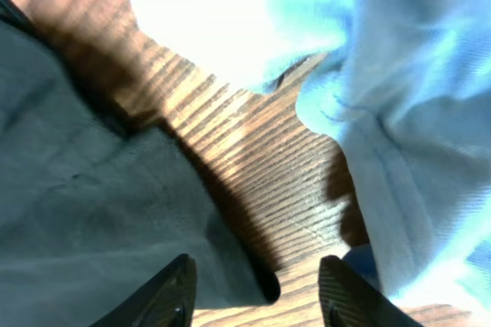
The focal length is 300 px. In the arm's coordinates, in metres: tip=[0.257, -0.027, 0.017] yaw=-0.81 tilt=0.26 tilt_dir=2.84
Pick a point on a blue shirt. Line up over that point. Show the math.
Blue shirt: at (441, 136)
Where the gripper would land: (272, 213)
Offset right in the picture ≈ 0.045 m
Offset up in the picture ≈ 0.046 m
Picture right, in the arm's axes = (cos(yaw), sin(yaw)) = (cos(-0.81), sin(-0.81)) = (0.689, -0.724)
Picture up, in the arm's axes = (-sin(yaw), cos(yaw)) = (0.724, 0.689)
Move = offset right · picture right + offset up · picture up = 0.045 · (0.689, -0.724) + 0.046 · (0.724, 0.689) = (0.064, -0.001) m
Target = tip + move = (0.257, -0.027) + (0.064, -0.001) = (0.321, -0.028) m
Distance to move = √(0.064² + (-0.001)²) = 0.064 m
Lined up to begin with (within 0.02 m)? 0.064 ≥ 0.02, so no
